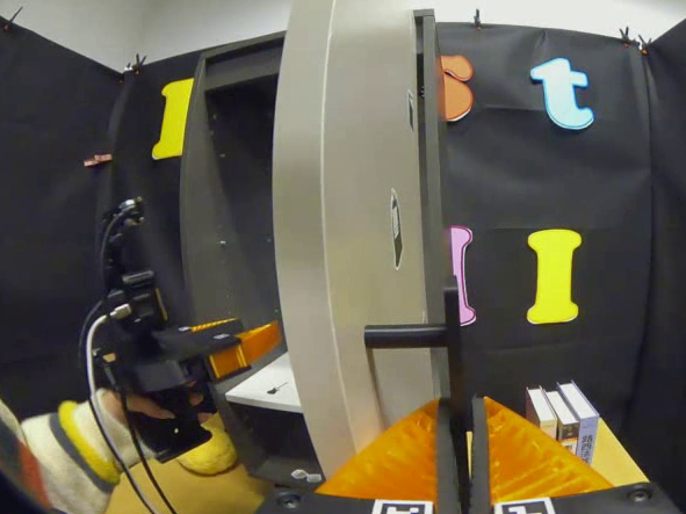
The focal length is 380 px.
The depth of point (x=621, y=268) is 49.6 centimetres.
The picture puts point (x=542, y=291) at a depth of 53.9 centimetres.
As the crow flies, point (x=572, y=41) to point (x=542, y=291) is 52.2 centimetres.
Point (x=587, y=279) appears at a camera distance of 51.6 centimetres.
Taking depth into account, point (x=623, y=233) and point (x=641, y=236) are 3.6 centimetres apart.
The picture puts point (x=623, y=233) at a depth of 48.8 centimetres.
